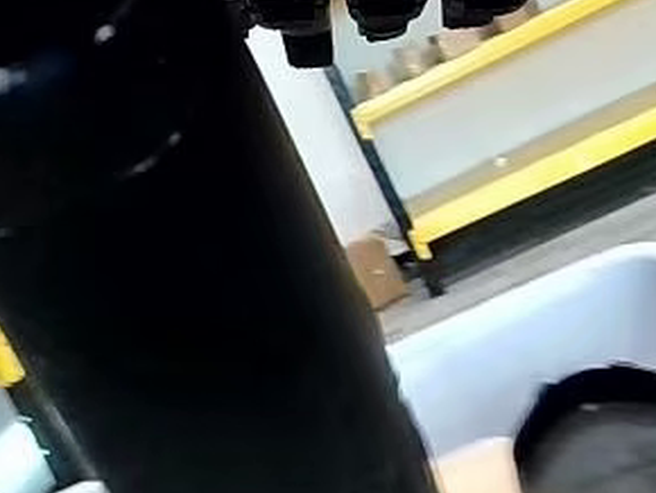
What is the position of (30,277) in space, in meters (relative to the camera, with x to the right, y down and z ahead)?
(-0.029, 0.003, 0.066)

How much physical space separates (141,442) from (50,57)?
1.69 inches

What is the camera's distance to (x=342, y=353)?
8.2cm

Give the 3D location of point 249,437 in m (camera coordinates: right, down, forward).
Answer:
(-0.009, 0.021, 0.078)

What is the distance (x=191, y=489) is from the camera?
82 millimetres

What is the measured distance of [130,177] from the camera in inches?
2.43

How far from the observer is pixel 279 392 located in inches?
3.03

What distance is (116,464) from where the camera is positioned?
8.1 cm

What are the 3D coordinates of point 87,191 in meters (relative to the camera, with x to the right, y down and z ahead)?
(-0.022, -0.005, 0.061)

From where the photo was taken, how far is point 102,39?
5.8 centimetres

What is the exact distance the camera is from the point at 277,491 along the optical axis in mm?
84

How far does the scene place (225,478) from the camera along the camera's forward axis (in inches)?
3.19

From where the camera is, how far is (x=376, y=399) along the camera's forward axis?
0.088 m
